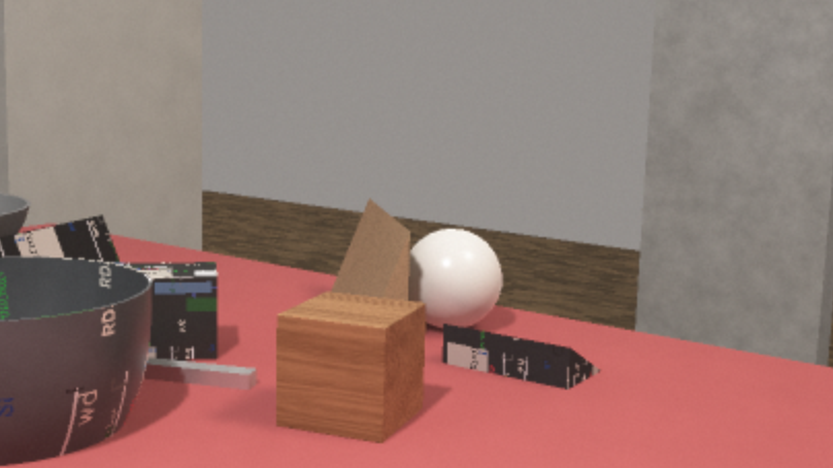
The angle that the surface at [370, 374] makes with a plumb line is 0°.
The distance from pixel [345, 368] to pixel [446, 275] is 190 mm.
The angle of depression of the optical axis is 10°.
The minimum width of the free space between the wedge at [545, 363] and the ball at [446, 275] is 26 mm.
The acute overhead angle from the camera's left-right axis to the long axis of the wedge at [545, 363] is 33°.
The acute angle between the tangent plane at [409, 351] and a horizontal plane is 90°.
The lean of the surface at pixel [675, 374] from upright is 90°.
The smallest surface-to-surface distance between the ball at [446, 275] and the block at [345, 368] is 131 mm.
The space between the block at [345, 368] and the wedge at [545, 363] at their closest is 77 mm.
